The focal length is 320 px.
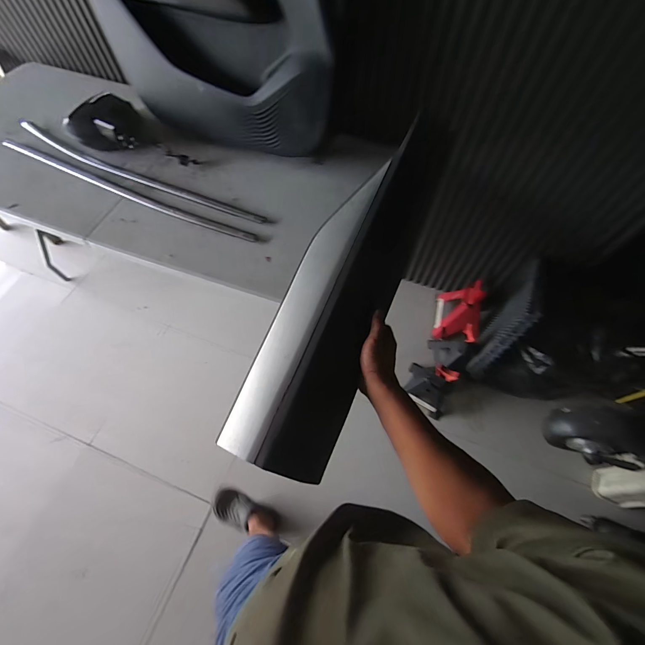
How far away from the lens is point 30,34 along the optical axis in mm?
1373

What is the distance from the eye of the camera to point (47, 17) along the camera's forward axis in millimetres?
1317

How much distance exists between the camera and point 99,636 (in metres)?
1.25

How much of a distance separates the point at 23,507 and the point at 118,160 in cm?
149.9

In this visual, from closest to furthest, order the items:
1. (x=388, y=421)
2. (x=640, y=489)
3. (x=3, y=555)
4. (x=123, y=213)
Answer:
(x=388, y=421)
(x=123, y=213)
(x=640, y=489)
(x=3, y=555)

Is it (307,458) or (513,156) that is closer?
(307,458)

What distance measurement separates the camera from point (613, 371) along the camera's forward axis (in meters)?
1.07

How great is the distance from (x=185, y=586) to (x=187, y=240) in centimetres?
123.2

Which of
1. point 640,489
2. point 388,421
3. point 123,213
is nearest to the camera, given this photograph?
point 388,421

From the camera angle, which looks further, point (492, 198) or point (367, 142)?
point (492, 198)

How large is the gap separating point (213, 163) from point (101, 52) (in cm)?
88.0

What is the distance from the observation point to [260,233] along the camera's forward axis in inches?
37.94

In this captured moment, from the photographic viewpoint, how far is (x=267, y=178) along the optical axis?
1075 mm

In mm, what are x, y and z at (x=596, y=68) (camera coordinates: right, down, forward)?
(341, -316, 399)

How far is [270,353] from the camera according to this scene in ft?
1.65

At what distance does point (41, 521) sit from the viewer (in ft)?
4.51

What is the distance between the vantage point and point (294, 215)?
969 millimetres

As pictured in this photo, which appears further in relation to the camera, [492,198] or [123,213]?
[492,198]

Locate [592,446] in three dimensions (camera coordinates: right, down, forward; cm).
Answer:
(89.0, 41.1, 105.8)

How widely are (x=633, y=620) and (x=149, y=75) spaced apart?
1509 mm

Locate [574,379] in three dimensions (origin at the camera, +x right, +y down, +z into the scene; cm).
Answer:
(89.9, 20.2, 114.6)

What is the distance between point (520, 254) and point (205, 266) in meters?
1.24

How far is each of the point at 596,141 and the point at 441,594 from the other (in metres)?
1.29
